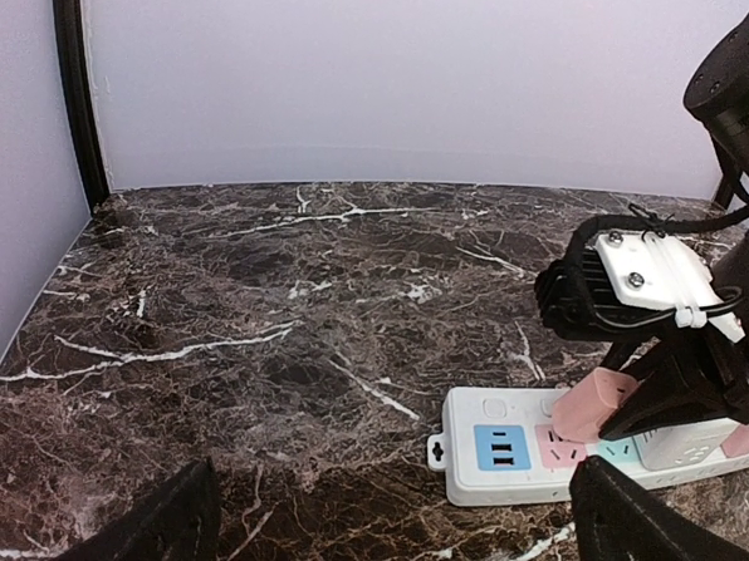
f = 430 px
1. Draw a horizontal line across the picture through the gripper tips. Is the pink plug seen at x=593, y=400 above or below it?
Above.
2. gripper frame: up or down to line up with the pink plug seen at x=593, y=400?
Down.
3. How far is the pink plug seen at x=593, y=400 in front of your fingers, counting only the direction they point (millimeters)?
101 mm.
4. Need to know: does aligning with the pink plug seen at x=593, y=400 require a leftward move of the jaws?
No.
